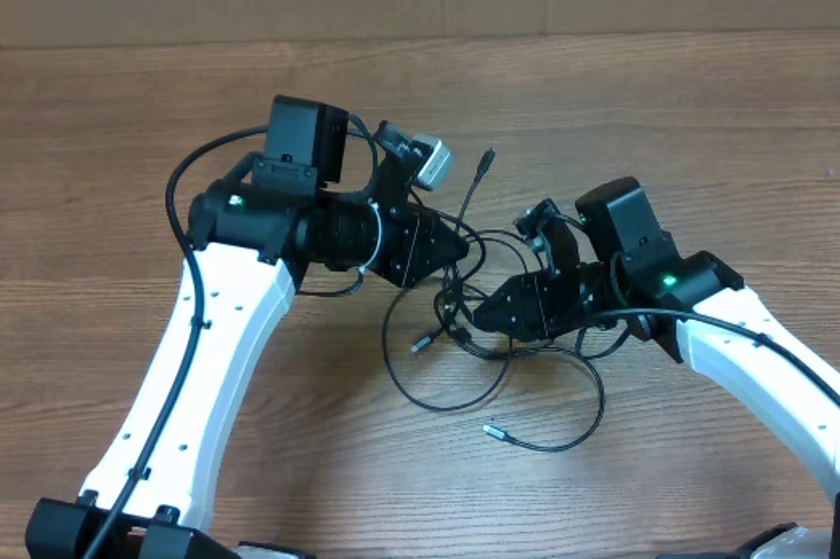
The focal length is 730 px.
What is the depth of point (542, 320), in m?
0.69
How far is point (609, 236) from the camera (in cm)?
64.2
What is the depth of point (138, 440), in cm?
42.0
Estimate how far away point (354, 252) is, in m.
0.61
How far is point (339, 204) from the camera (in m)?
0.60
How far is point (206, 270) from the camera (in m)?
0.48
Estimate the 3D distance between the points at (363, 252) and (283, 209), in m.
0.12
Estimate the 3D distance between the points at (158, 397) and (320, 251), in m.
0.16
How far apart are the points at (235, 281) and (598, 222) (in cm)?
31.5
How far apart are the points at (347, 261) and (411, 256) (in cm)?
5.4
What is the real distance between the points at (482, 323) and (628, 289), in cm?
18.8
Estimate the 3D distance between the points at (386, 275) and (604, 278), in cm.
19.9
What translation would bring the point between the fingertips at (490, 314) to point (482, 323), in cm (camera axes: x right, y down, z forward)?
-0.9, 0.9, -2.5
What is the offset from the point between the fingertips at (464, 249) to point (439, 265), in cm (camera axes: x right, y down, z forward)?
-2.4, 1.7, -2.8
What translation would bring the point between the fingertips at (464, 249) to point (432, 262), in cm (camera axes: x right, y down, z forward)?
-2.9, 1.4, -3.6
